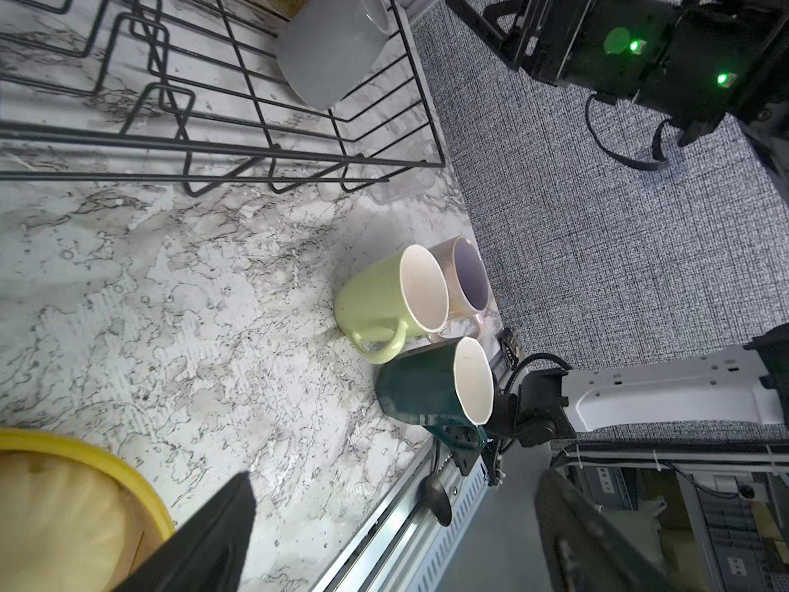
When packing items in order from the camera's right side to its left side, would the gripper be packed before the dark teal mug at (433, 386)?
no
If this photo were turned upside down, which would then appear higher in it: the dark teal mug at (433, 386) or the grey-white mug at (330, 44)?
the dark teal mug
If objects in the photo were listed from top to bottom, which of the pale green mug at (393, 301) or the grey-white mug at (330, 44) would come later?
the pale green mug
